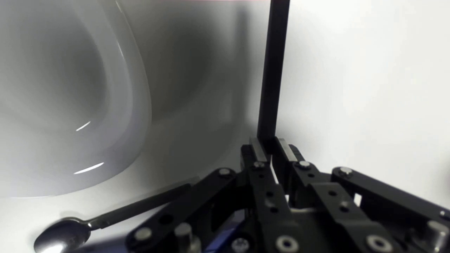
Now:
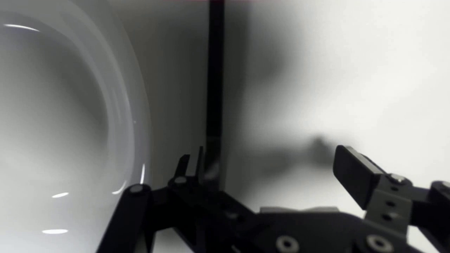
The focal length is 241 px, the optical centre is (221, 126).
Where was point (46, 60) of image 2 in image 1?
[34, 13]
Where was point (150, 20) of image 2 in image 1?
out of view
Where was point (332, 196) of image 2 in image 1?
[319, 74]
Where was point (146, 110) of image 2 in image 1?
[132, 36]
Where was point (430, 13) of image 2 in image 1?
out of view
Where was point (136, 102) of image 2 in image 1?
[121, 30]
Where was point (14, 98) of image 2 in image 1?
[19, 57]
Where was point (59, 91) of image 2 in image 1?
[54, 39]
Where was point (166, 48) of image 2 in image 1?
out of view
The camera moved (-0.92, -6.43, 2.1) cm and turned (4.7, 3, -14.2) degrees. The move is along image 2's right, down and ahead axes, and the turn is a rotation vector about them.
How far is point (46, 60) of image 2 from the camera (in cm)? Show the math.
In image 1: (34, 13)
Lens distortion: small
With the camera's turn undone = (34, 13) rotated by (-4.7, -3, 14.2) degrees = (53, -11)
Shift in y = -11 - 60 = -71 px
Pixels from centre = -11 - 126 = -137 px
Depth = (focal length * move down - pixels from centre * move ahead) / shift = (241 * (-6.43) - (-137) * 2.1) / (-71) = (-1549.63 - (-287.7)) / (-71) = -1261.93 / (-71) = 17.8 cm
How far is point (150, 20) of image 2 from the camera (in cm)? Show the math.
In image 1: out of view, so can't triangulate
Depth by eye ≈ 16.4 cm
